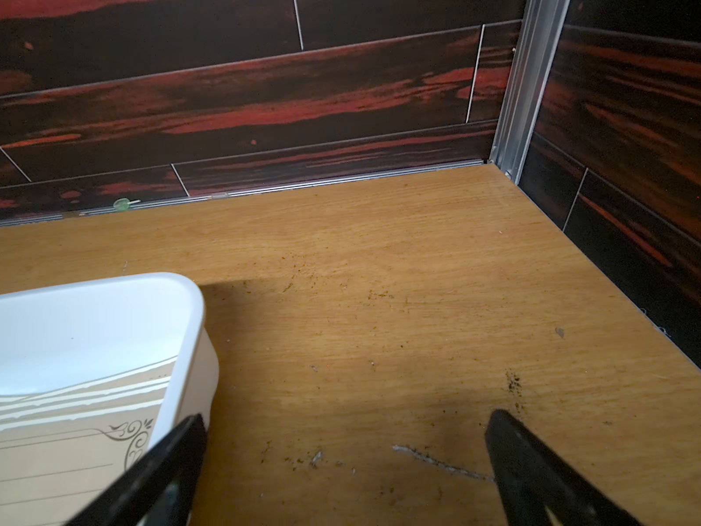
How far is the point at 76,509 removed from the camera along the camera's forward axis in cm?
15.8

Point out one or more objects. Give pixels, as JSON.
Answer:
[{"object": "box wall", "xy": [204, 364]}]

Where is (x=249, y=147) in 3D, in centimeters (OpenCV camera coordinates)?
(-14.7, -15.6, 41.8)

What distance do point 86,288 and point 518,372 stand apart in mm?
304

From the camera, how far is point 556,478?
6.9cm

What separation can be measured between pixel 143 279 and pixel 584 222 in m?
0.427

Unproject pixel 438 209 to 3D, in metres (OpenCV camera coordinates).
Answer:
(0.104, -0.059, 0.353)

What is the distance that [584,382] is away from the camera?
195mm

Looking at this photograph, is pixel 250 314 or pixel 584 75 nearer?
pixel 250 314

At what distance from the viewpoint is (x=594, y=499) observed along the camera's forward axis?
6.4cm

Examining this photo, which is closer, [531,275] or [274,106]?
[531,275]

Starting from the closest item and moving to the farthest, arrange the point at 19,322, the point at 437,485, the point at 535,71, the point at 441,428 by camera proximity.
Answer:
the point at 437,485 < the point at 441,428 < the point at 19,322 < the point at 535,71

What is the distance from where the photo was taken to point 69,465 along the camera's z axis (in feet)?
0.574

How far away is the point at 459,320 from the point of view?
23.7 cm

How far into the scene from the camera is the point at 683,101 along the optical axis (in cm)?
23.2

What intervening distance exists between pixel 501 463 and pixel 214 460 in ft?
0.530

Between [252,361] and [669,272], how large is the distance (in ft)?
1.127

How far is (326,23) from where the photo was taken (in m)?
0.335
